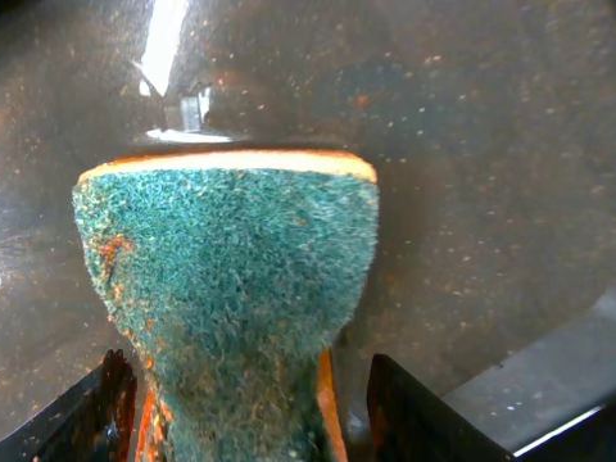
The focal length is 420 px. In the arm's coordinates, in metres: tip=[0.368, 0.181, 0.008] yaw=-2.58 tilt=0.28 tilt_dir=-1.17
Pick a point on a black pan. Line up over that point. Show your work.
Black pan: at (507, 153)
Going straight down, the gripper lands at: (247, 379)
Error right in the picture ≈ 0.067 m
Error up in the picture ≈ 0.052 m
Picture right, in the arm's axes = (cos(yaw), sin(yaw)) = (cos(-2.58), sin(-2.58)) = (-0.846, -0.533)
Picture up, in the arm's axes = (-sin(yaw), cos(yaw)) = (0.533, -0.846)
Move = error right × picture right + error up × picture up = 0.067 × (-0.846, -0.533) + 0.052 × (0.533, -0.846) = (-0.029, -0.080) m
New position = tip + move = (0.368, 0.181) + (-0.029, -0.080) = (0.339, 0.101) m
Length of the move = √((-0.029)² + (-0.080)²) = 0.085 m
Lined up to begin with (within 0.02 m)? 0.085 ≥ 0.02, so no
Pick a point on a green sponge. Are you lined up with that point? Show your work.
Green sponge: at (223, 282)
Going straight down, the gripper lands at: (247, 379)
Error right in the picture ≈ -0.005 m
Error up in the picture ≈ 0.027 m
Picture right, in the arm's axes = (cos(yaw), sin(yaw)) = (cos(-2.58), sin(-2.58)) = (-0.846, -0.533)
Picture up, in the arm's axes = (-sin(yaw), cos(yaw)) = (0.533, -0.846)
Move = error right × picture right + error up × picture up = -0.005 × (-0.846, -0.533) + 0.027 × (0.533, -0.846) = (0.019, -0.020) m
New position = tip + move = (0.368, 0.181) + (0.019, -0.020) = (0.387, 0.161) m
Length of the move = √(0.019² + (-0.020)²) = 0.028 m
Lined up (within 0.02 m)? 0.028 ≥ 0.02, so no
